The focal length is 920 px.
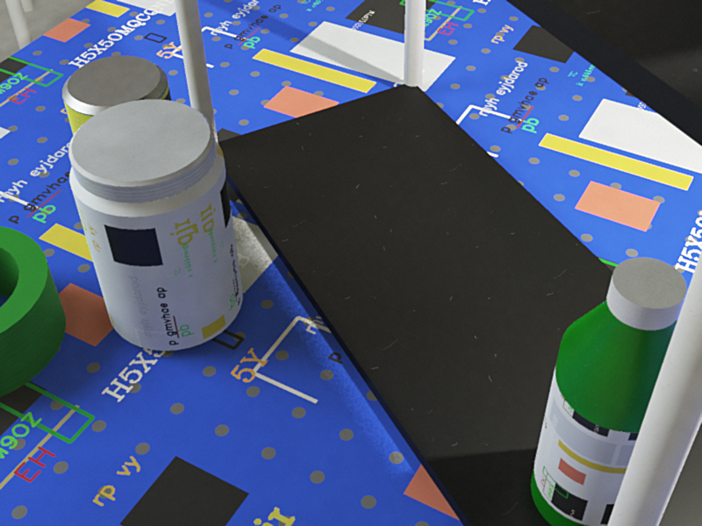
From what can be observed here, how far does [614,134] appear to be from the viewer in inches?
28.96

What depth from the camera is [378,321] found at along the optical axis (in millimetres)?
582

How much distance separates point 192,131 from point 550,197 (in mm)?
289

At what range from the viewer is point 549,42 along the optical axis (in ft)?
2.746

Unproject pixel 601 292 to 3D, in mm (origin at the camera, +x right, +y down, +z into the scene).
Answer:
(162, 19, 597)

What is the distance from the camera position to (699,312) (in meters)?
0.245

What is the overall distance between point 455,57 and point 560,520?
0.472 meters

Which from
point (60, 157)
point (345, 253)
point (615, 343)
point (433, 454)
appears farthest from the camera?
point (60, 157)

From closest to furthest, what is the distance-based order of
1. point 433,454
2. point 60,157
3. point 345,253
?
point 433,454 → point 345,253 → point 60,157

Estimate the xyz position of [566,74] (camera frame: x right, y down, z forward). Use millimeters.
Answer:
(187, -164, 799)

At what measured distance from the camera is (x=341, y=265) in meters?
0.619

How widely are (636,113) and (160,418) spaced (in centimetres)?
45.9

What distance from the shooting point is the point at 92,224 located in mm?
513

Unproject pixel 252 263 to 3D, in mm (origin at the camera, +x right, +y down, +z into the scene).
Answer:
(-68, 0, 636)

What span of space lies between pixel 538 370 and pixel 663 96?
0.330 metres

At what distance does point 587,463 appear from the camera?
1.406ft

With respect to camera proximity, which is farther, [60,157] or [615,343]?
[60,157]

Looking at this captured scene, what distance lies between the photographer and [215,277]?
55.1cm

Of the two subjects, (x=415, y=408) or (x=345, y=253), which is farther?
(x=345, y=253)

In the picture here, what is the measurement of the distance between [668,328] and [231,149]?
413 millimetres

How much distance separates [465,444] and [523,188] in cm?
23.2

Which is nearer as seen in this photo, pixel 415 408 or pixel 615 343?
pixel 615 343

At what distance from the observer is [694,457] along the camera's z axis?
1.661 feet
